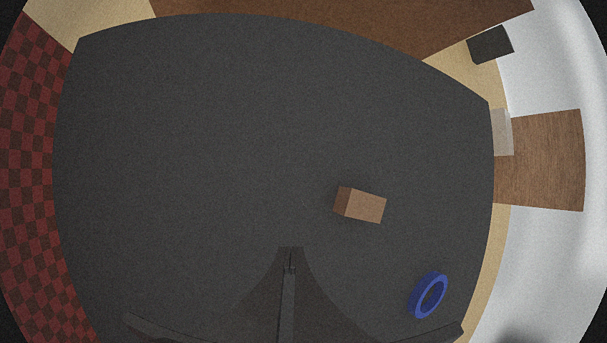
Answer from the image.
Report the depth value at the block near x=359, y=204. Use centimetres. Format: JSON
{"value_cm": 22.1}
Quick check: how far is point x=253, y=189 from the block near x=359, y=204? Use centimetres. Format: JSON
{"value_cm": 12.0}
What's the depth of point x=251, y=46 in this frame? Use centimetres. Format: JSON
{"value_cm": 21.1}
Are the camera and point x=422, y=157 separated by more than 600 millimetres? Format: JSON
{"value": false}
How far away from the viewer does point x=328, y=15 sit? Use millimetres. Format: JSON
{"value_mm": 479}
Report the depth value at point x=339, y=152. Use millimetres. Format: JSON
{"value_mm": 247}
